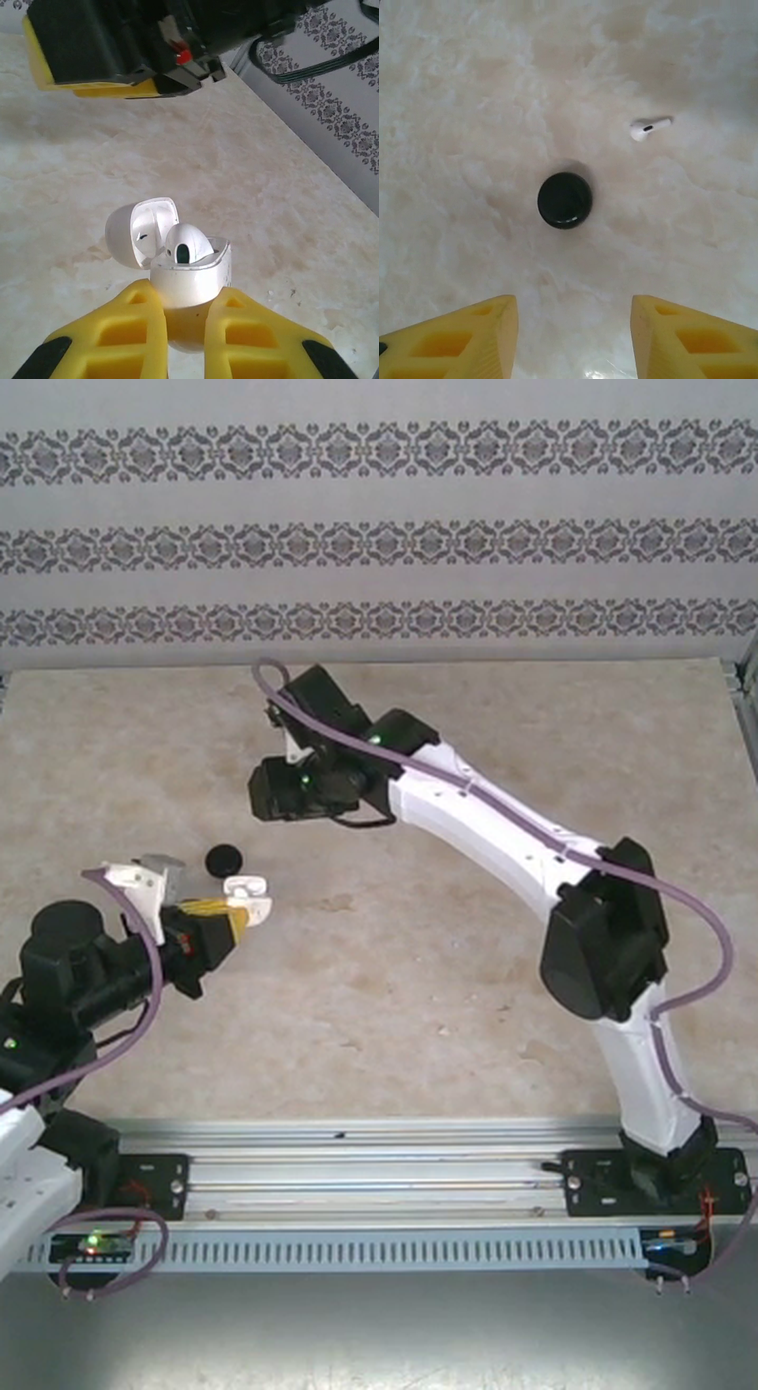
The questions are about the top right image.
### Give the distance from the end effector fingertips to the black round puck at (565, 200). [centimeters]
Looks like 17.0 centimetres.

